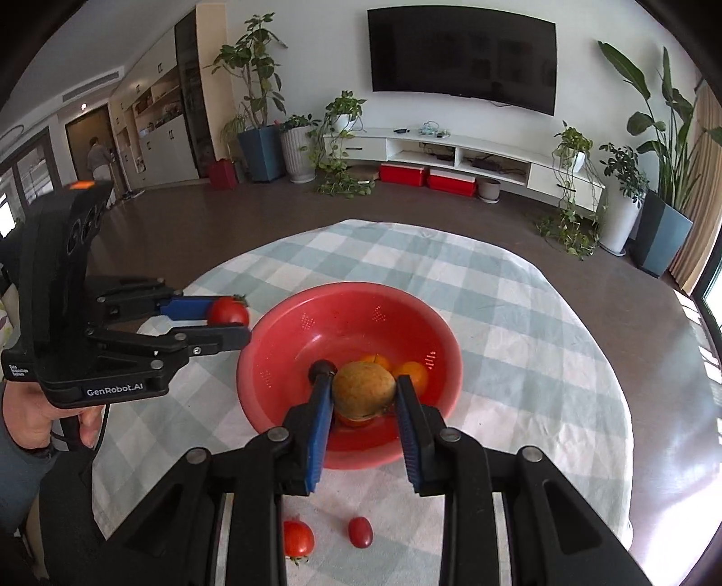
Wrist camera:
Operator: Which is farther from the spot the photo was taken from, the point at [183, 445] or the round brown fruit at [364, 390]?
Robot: the point at [183, 445]
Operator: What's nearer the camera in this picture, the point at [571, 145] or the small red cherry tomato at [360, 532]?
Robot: the small red cherry tomato at [360, 532]
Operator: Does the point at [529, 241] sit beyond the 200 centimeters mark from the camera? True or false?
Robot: false
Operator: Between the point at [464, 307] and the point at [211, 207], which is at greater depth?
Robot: the point at [211, 207]
